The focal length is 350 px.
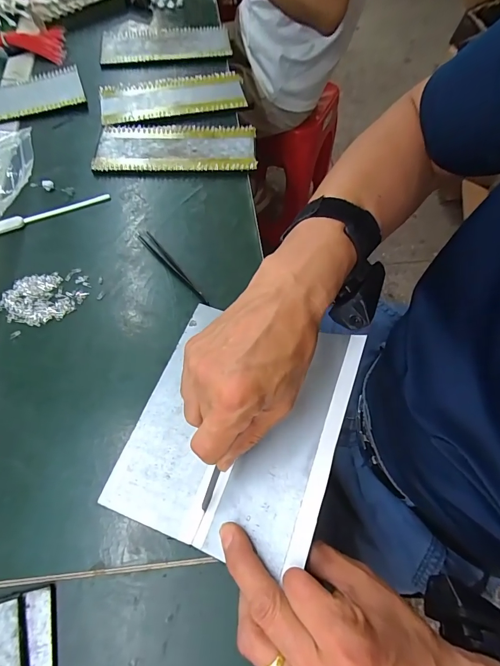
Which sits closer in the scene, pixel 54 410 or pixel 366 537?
pixel 54 410

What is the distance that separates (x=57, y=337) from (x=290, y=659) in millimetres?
311

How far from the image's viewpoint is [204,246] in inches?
15.37

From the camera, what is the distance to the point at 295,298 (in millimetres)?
239

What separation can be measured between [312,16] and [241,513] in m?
0.840

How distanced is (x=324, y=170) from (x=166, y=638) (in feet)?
4.780

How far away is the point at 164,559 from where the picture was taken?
0.780 feet

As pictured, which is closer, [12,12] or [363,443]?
[363,443]

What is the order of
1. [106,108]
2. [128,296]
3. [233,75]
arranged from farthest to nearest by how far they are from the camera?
[233,75]
[106,108]
[128,296]

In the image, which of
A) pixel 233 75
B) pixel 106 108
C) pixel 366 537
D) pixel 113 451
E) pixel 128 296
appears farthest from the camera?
pixel 233 75

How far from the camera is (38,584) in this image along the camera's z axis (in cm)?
22.1

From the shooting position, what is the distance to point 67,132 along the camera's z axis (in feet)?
1.525

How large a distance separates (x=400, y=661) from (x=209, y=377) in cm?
18.5

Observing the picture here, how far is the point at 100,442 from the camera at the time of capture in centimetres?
27.6

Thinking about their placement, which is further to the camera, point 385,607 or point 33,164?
point 33,164

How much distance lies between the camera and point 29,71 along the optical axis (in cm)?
52.5

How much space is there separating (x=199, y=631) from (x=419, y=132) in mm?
406

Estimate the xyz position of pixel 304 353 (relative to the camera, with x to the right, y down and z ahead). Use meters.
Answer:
(0.035, 0.015, 0.232)

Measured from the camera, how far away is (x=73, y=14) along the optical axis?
0.565 m

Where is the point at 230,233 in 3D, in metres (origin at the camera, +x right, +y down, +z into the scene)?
(-0.024, -0.109, 0.402)

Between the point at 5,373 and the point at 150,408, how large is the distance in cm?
14.4

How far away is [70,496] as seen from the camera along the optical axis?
0.253m

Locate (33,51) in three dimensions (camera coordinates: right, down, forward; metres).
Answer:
(-0.323, -0.410, 0.536)
